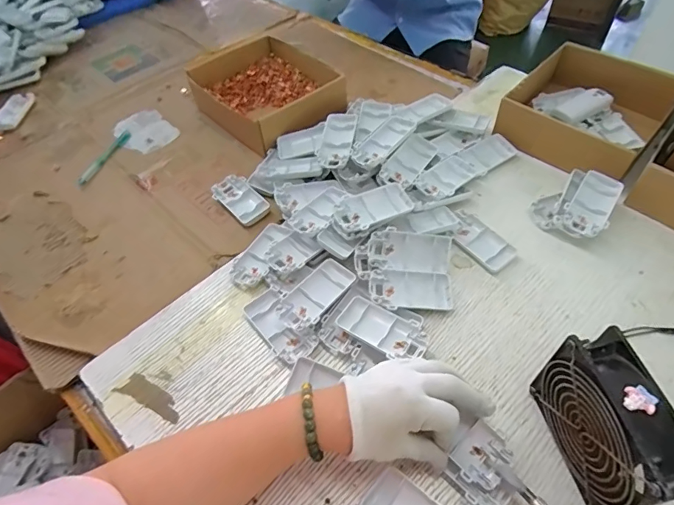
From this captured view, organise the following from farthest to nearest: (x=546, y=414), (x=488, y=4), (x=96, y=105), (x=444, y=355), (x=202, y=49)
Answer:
(x=488, y=4) → (x=202, y=49) → (x=96, y=105) → (x=444, y=355) → (x=546, y=414)

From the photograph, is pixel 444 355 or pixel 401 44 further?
pixel 401 44

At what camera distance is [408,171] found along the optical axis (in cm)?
59.7

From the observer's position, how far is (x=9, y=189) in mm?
667

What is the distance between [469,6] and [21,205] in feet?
3.476

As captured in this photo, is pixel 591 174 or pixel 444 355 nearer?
pixel 444 355

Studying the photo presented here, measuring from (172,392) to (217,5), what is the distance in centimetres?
95.0

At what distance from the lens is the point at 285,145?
66.3 centimetres

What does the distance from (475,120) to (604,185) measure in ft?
0.677

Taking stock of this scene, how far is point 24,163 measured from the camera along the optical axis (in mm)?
709

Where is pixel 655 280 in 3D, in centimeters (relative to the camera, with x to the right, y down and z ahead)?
(36.8, 3.2, 50.2)

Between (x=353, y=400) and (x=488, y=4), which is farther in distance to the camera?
(x=488, y=4)

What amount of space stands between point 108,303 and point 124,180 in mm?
219

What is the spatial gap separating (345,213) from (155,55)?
0.627 m

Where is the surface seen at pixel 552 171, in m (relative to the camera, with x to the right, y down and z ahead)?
(0.300, -0.113, 0.608)

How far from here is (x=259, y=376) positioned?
47.1 cm

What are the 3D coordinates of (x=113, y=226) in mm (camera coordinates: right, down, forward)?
(-315, -37, 627)

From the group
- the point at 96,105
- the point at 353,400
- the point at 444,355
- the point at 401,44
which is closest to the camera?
the point at 353,400

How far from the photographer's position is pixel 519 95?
64.4 cm

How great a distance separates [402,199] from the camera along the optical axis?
0.548 metres

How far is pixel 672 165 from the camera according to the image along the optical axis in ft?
1.796

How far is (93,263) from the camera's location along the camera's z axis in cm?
59.1

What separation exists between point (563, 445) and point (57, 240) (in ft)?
2.162
